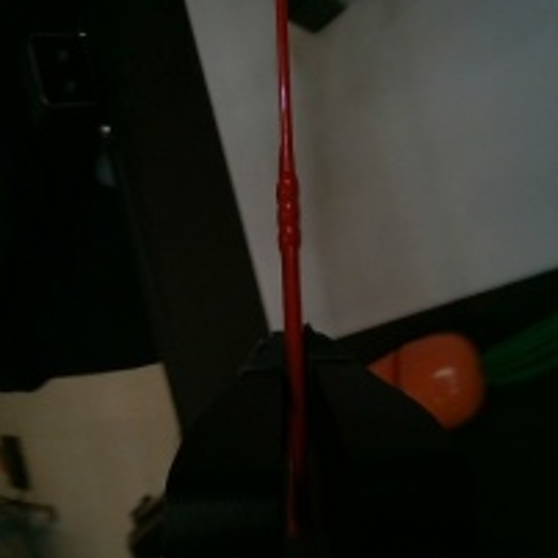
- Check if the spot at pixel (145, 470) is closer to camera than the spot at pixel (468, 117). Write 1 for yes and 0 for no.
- 0
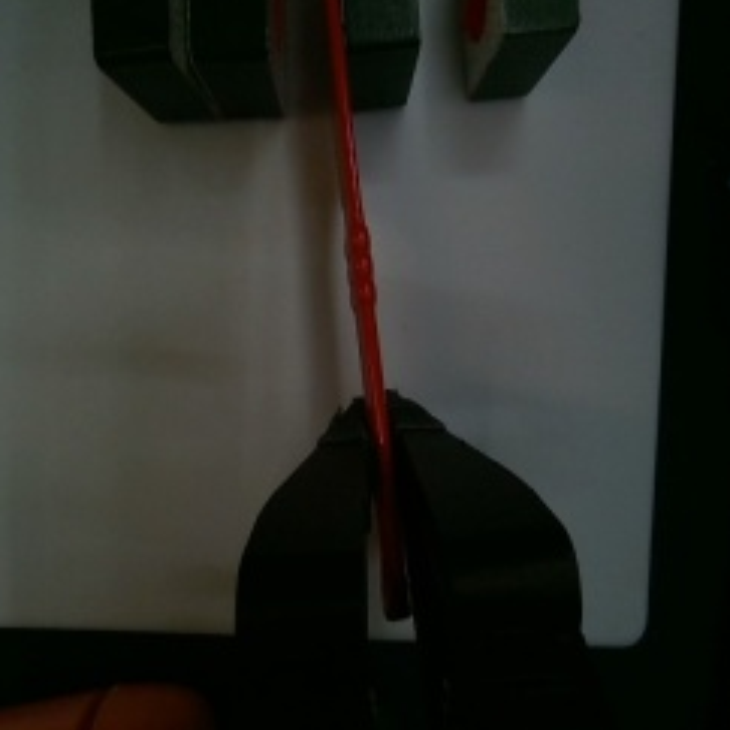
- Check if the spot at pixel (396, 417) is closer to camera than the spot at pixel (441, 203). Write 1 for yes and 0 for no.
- 1
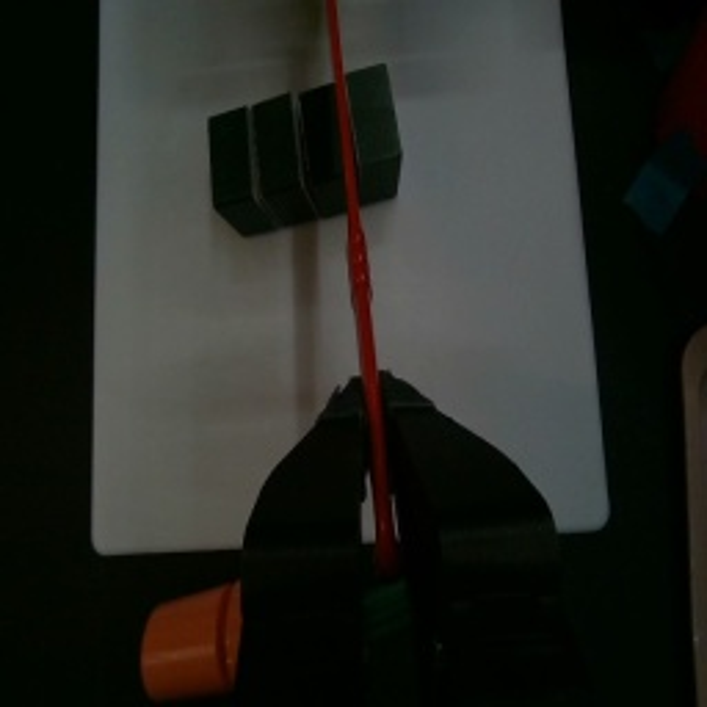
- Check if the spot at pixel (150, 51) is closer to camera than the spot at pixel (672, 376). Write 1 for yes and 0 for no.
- 0
